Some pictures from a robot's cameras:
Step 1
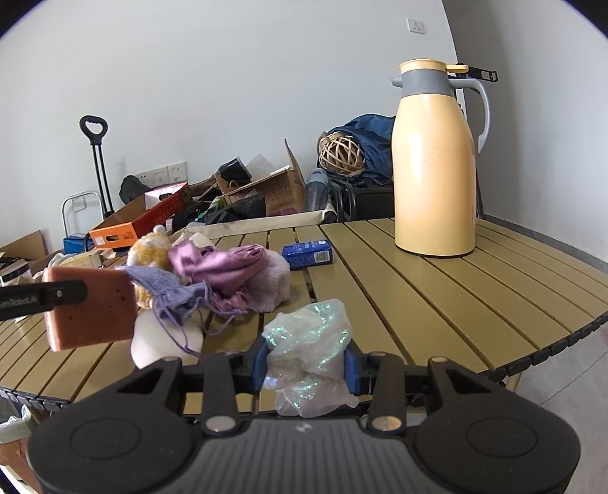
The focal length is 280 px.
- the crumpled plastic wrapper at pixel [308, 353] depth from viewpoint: 11.9 cm.
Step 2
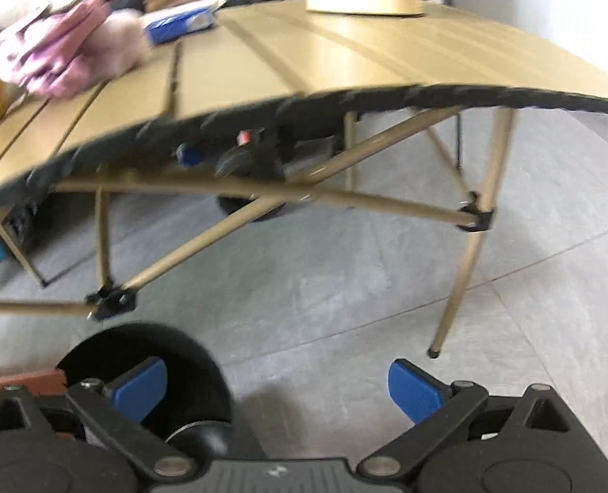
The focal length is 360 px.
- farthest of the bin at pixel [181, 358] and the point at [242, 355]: The point at [242, 355].
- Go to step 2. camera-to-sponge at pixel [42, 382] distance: 19.4 cm.
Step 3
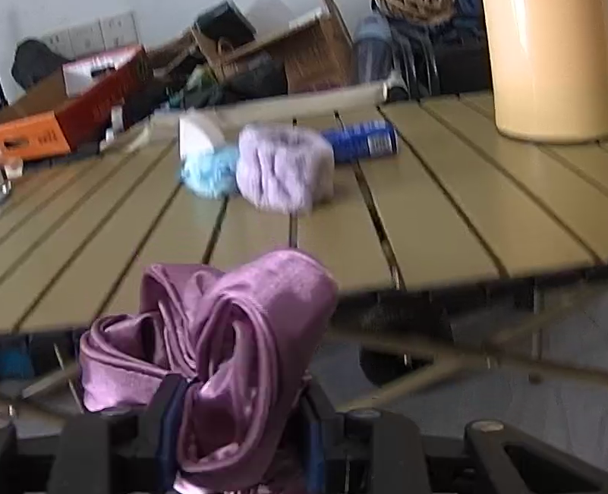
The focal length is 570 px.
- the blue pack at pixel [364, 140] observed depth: 54.2 cm.
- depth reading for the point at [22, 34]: 127.4 cm.
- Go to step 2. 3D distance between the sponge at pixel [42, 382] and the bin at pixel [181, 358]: 17.6 cm.
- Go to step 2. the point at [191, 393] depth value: 43.9 cm.
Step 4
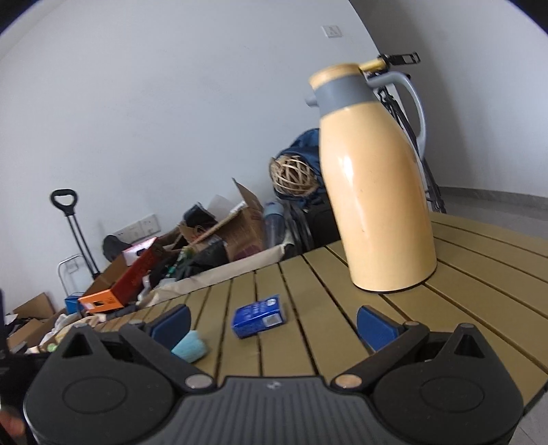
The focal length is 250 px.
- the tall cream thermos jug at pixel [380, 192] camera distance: 28.7 cm.
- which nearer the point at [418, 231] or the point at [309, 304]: The point at [418, 231].
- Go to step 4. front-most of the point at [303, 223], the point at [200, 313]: The point at [200, 313].
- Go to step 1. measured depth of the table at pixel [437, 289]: 30.8 cm.
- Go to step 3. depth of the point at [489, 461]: 7.8 cm.
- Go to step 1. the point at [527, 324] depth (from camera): 21.3 cm.
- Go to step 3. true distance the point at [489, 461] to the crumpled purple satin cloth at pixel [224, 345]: 6.9 cm.
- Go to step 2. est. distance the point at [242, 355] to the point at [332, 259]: 28.0 cm.
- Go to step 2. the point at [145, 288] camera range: 73.1 cm.
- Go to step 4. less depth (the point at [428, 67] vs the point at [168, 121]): The point at [168, 121].
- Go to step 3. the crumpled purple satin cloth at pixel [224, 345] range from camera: 12.8 cm.
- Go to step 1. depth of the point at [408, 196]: 40.2 cm.
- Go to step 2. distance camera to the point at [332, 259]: 75.7 cm.
